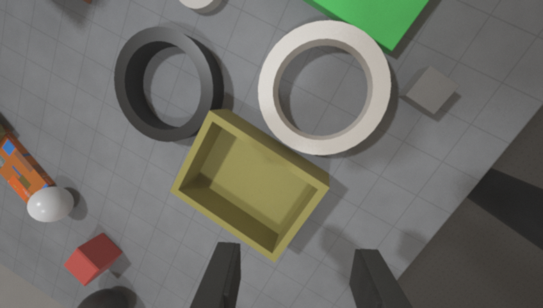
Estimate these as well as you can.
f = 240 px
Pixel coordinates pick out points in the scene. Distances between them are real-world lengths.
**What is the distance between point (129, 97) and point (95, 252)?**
185 millimetres

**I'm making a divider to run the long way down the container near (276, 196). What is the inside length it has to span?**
101 millimetres

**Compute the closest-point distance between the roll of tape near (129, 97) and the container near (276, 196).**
5 millimetres

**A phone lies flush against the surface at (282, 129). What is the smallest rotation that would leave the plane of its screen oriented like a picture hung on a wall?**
90°

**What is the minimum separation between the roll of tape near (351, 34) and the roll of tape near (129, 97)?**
39 millimetres

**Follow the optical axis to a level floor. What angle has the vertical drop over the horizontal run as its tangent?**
73°

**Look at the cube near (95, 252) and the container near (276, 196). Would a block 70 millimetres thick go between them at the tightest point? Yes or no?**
yes

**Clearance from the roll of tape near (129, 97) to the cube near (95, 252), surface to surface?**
156 millimetres

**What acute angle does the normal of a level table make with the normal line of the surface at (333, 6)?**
0°

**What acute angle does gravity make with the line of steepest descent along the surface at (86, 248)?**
0°

